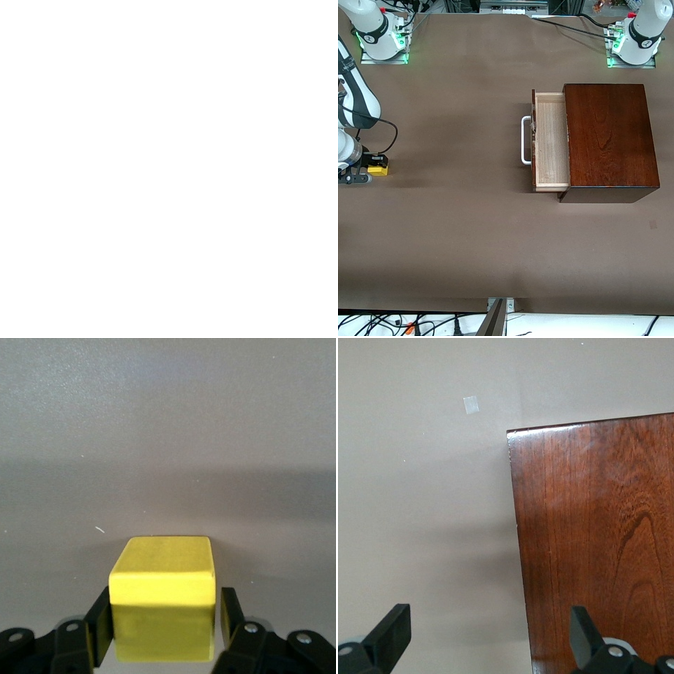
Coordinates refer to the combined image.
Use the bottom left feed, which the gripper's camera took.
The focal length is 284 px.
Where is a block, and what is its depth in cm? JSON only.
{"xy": [163, 579], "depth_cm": 13.1}
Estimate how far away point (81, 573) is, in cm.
18.6
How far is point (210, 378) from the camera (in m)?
0.15
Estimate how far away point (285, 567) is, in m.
0.18
